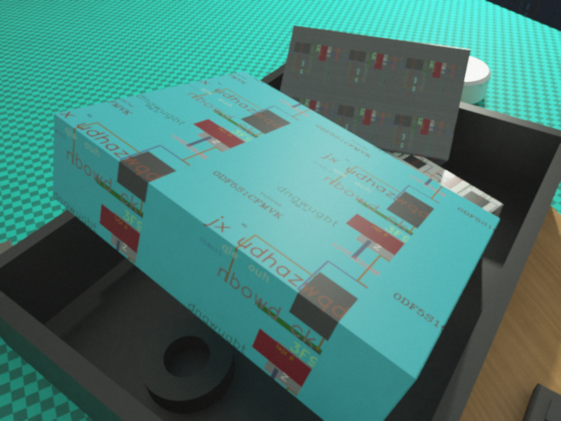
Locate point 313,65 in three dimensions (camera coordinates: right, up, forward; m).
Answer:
(0.030, 0.132, 0.431)

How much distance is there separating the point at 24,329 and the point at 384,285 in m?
0.213

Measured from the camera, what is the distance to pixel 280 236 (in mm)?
241

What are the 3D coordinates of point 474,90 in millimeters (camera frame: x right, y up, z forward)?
(238, 147, 583)

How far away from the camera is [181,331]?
34.1cm

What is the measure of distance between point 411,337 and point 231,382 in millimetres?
163

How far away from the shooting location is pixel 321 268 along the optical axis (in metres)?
0.231

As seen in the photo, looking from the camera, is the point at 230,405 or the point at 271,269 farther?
the point at 230,405

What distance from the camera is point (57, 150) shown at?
28.0cm

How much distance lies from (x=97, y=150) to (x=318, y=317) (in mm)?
149

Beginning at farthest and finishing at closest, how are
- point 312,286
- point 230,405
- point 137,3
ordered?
1. point 137,3
2. point 230,405
3. point 312,286

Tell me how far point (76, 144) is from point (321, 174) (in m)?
0.146

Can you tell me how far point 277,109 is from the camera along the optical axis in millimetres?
360

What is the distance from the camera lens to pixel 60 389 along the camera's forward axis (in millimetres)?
323

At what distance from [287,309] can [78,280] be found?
0.763ft

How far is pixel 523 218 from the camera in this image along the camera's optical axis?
445 mm

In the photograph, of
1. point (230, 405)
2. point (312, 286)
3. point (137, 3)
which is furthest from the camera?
point (137, 3)

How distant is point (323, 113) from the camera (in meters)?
0.428

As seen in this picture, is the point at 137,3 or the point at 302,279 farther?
the point at 137,3

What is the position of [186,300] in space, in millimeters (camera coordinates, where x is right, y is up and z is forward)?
(-52, -50, 263)

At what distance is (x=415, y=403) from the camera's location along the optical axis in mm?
318

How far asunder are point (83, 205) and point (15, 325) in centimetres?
8.3
